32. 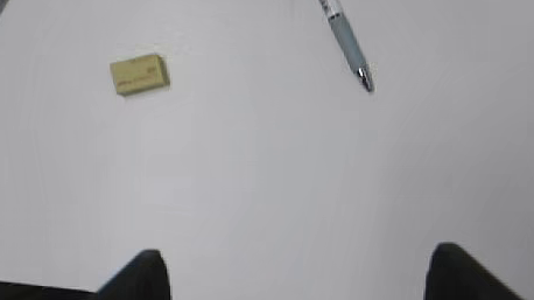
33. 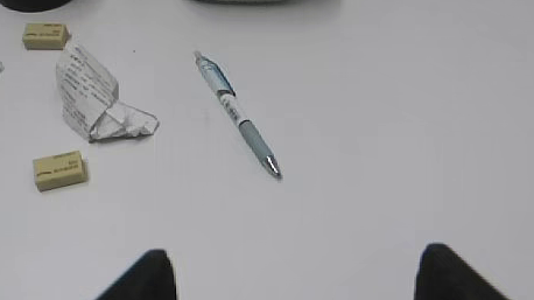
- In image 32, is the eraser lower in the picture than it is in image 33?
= no
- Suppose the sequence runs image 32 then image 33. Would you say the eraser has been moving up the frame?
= no
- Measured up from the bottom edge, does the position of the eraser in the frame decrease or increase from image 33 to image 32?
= increase
